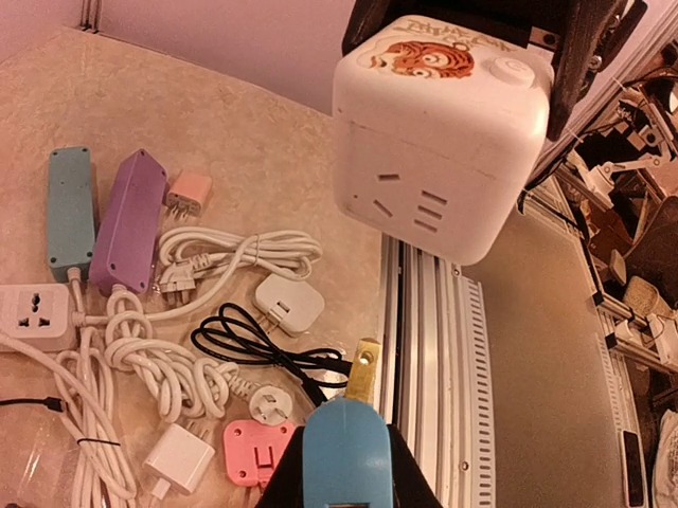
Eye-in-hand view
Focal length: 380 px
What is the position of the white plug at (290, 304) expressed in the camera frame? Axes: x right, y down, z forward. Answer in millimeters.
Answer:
[-49, 49, 371]
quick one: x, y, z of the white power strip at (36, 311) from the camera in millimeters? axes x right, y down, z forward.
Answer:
[-251, 47, 236]
